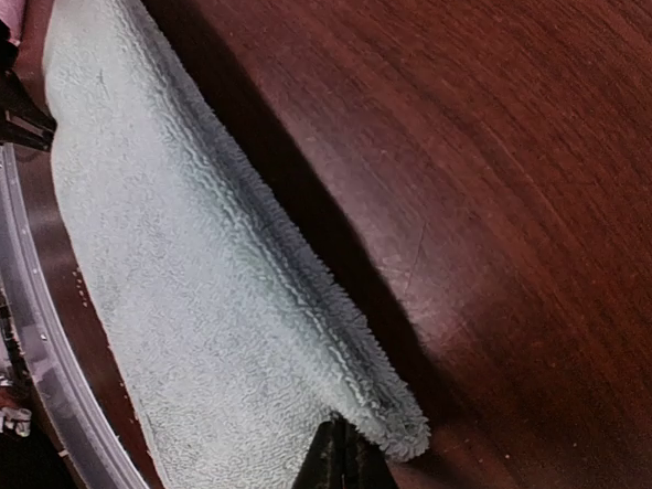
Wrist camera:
**Question:** which is nearer, pixel (x=311, y=67) or pixel (x=592, y=326)
**Answer:** pixel (x=592, y=326)

**Question:** which is nearer, pixel (x=254, y=346) or pixel (x=523, y=221)
**Answer:** pixel (x=523, y=221)

**Question:** which is nearer, pixel (x=609, y=276) or pixel (x=108, y=61)
**Answer:** pixel (x=609, y=276)

**Question:** Camera-to-pixel (x=423, y=81) range?
**Answer:** 0.070 meters

